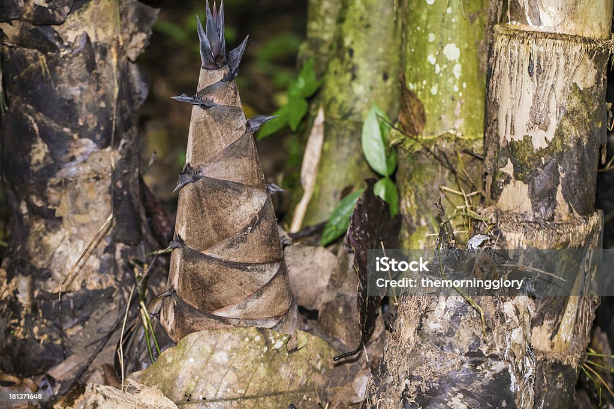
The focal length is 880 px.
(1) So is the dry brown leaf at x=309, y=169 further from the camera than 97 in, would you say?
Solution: No.
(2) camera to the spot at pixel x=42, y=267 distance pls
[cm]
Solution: Looks like 80.1 cm.
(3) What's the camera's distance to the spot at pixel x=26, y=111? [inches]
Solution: 31.0 in from the camera.
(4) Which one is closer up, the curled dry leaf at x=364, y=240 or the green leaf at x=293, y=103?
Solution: The curled dry leaf is closer.
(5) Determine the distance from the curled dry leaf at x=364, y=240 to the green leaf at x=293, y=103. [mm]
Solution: roughly 271 mm
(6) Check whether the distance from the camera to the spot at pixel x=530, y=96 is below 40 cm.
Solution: No.
